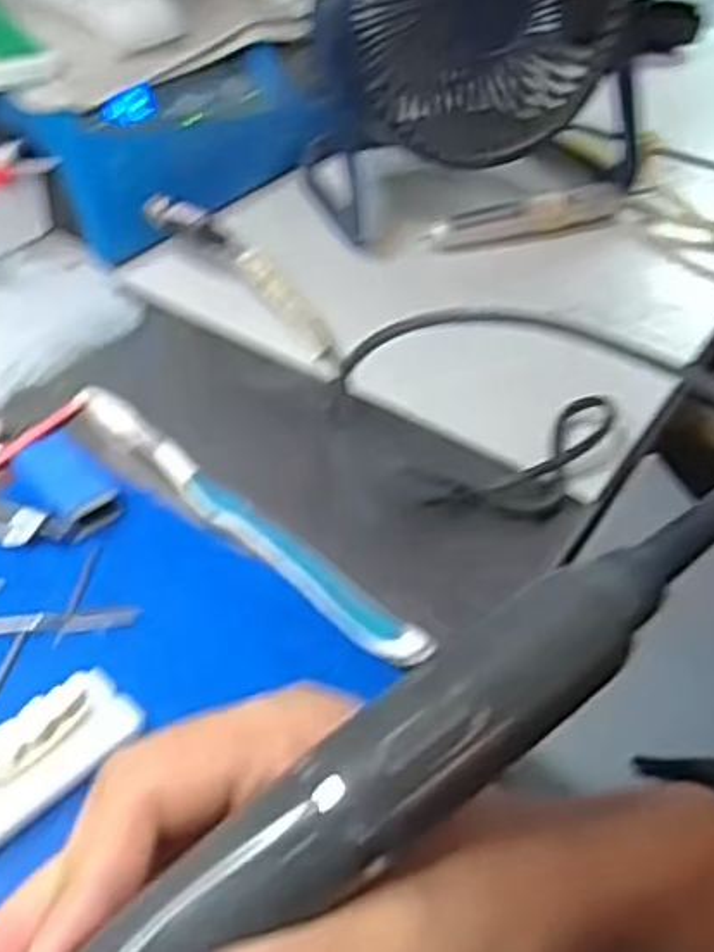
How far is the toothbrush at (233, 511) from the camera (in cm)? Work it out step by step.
Edge pixels: (75, 397), (420, 662)
Actual span parallel to the image plane: about 16.5 cm
Span in pixels = sqrt((420 - 75)^2 + (662 - 397)^2) = 435 px
Focal length: about 1010 px
Depth = focal length * actual span / span in pixels = 1010 * 16.5 / 435 = 38.3 cm
